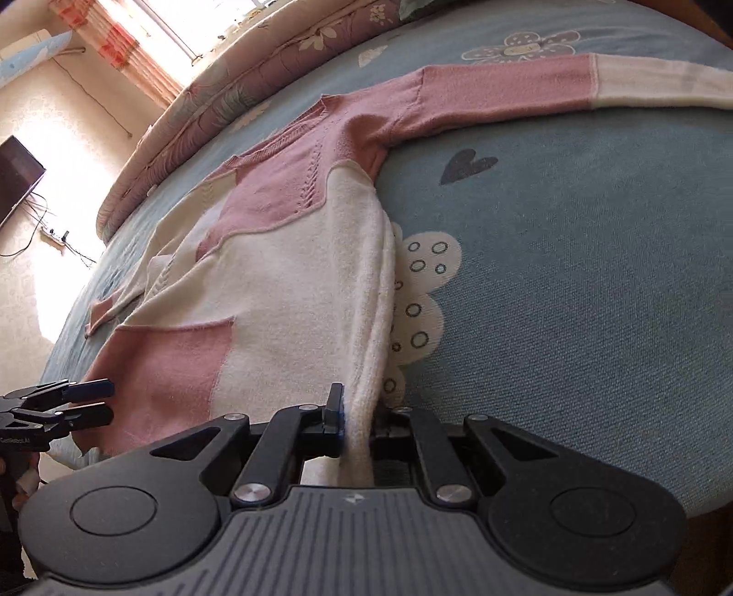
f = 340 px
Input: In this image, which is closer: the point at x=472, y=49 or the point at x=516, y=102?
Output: point at x=516, y=102
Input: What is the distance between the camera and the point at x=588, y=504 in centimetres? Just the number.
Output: 4.6
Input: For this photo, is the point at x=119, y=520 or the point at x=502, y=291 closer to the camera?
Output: point at x=119, y=520
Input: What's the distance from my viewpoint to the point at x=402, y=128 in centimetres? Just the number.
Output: 25.8
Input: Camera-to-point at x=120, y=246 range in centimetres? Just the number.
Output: 91.1
